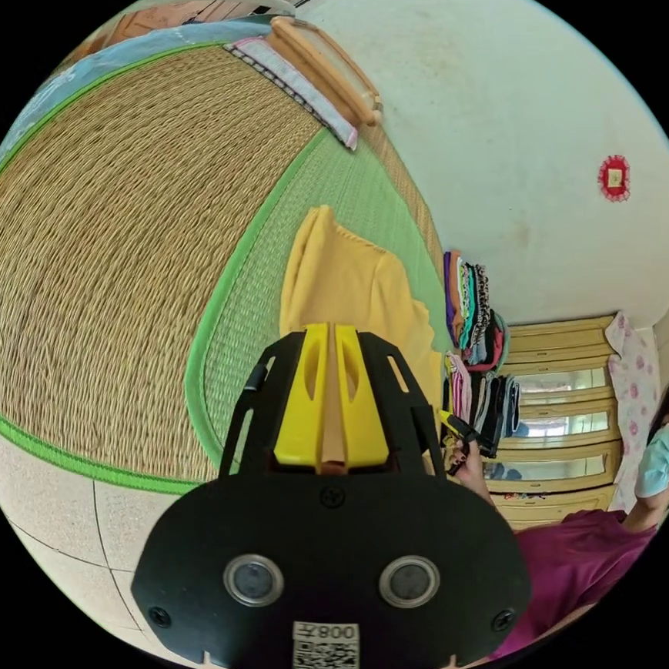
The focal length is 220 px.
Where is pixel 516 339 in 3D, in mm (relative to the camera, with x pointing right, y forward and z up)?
(1909, 1811, -52)

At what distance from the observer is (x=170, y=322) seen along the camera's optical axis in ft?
0.542

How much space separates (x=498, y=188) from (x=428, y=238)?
499 mm

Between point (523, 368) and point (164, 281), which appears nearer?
point (164, 281)

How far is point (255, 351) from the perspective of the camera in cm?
23.1

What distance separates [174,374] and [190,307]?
2.57 inches

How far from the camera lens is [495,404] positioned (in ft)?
4.460

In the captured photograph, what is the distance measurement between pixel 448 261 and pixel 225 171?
1.392 m

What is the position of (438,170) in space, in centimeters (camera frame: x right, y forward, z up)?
(51.3, 81.2, 80.2)

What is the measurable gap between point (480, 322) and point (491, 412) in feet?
2.654

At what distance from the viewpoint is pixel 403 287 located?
1.635ft

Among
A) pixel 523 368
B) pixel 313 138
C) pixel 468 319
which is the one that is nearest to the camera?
pixel 313 138

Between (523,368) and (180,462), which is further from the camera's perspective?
(523,368)

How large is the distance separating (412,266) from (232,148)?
0.660 m

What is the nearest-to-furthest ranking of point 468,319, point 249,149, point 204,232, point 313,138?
1. point 204,232
2. point 249,149
3. point 313,138
4. point 468,319

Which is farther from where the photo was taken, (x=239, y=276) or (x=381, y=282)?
(x=381, y=282)

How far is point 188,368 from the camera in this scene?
0.174 metres

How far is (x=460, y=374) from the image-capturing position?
3.250 ft

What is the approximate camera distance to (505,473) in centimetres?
144.5

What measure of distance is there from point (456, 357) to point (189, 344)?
123.0cm

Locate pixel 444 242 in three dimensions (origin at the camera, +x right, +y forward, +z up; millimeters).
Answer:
(728, 1254, 602)

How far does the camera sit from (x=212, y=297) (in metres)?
0.198

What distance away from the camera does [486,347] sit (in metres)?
1.585
